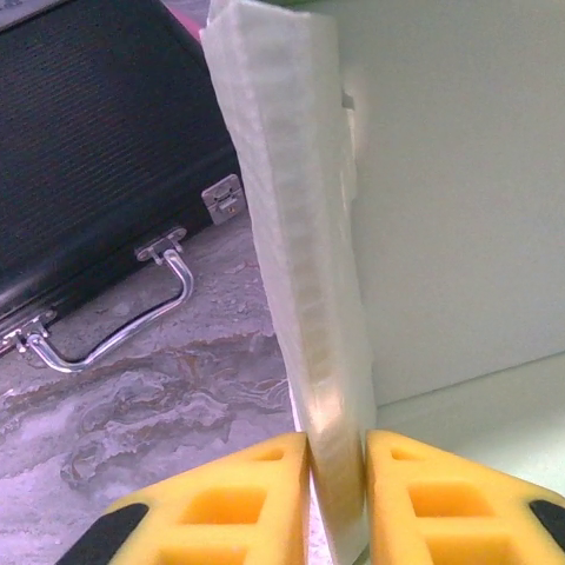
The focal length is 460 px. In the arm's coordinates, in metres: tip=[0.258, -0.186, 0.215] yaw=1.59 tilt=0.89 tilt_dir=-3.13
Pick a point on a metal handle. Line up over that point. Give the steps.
Metal handle: at (34, 340)
Where the gripper would land: (335, 457)
Gap right in the image ≈ -0.183 m
Gap up in the image ≈ 0.080 m
Image right, in the arm's axes = (cos(yaw), sin(yaw)) = (cos(1.59), sin(1.59)) = (-0.019, 1.000)
Image up, in the arm's axes = (-sin(yaw), cos(yaw)) = (-1.000, -0.019)
Move = gap right × image right + gap up × image up = -0.183 × (-0.019, 1.000) + 0.080 × (-1.000, -0.019) = (-0.077, -0.185) m
Target = tip + move = (0.258, -0.186) + (-0.077, -0.185) = (0.181, -0.371) m
Distance to move = √((-0.077)² + (-0.185)²) = 0.200 m
Lined up before moving (within 0.02 m)? 0.200 ≥ 0.02, so no
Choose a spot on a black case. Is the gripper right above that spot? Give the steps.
Black case: at (90, 141)
Where the gripper would land: (335, 457)
Gap right in the image ≈ -0.154 m
Gap up in the image ≈ 0.197 m
Image right, in the arm's axes = (cos(yaw), sin(yaw)) = (cos(1.59), sin(1.59)) = (-0.019, 1.000)
Image up, in the arm's axes = (-sin(yaw), cos(yaw)) = (-1.000, -0.019)
Move = gap right × image right + gap up × image up = -0.154 × (-0.019, 1.000) + 0.197 × (-1.000, -0.019) = (-0.194, -0.158) m
Target = tip + move = (0.258, -0.186) + (-0.194, -0.158) = (0.064, -0.344) m
Distance to move = √((-0.194)² + (-0.158)²) = 0.250 m
Lined up (within 0.02 m)? 0.250 ≥ 0.02, so no
